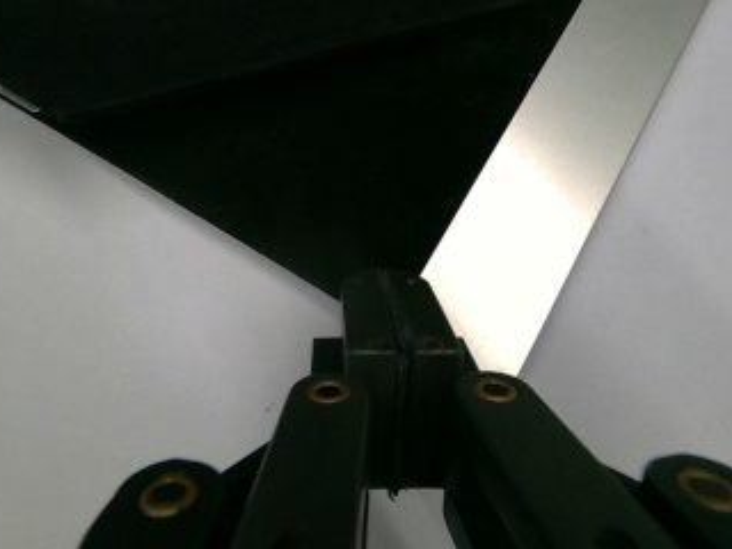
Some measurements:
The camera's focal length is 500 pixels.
Is point (383, 76) nearer the camera than point (675, 58), or is it the reverse? Answer in a sentence. In the comparison between point (383, 76) and point (675, 58), the closer to the camera is point (383, 76).
Can you measure point (314, 348) to point (726, 28)? Answer in a sentence. Going straight from point (314, 348) to point (726, 28) covers 5.6 in.
How far away does point (99, 380) sit from the point where this was shot? Answer in a sentence. The z-distance from the camera to point (99, 380) is 4.2 in.
What's the range from the camera to point (378, 344)? Answer in a sentence. From the look of it, point (378, 344) is 3.1 in from the camera.
Is point (314, 348) farther from the camera than point (726, 28), or is it the other way around? Answer in a sentence. Of point (314, 348) and point (726, 28), the more remote from the camera is point (726, 28).
Checking: how far is point (675, 58) from point (435, 145)? Answer in a sentence. The straight-line distance between point (675, 58) and point (435, 145) is 3.2 in.
